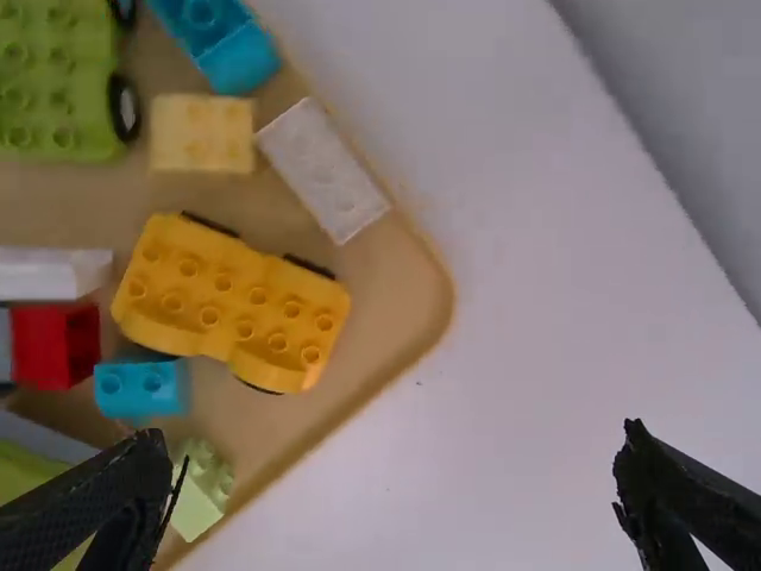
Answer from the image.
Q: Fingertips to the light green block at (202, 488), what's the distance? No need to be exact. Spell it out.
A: fifteen centimetres
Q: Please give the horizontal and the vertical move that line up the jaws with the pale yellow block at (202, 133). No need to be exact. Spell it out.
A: eight centimetres to the left and four centimetres up
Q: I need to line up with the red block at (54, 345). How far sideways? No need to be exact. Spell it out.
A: fourteen centimetres to the left
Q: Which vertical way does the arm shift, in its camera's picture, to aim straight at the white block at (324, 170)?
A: up
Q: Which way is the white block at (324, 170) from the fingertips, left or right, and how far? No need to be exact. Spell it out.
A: three centimetres to the left
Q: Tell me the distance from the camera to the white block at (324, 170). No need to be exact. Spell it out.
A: twenty-two centimetres
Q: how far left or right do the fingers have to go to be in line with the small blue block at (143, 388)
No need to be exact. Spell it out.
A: ten centimetres to the left
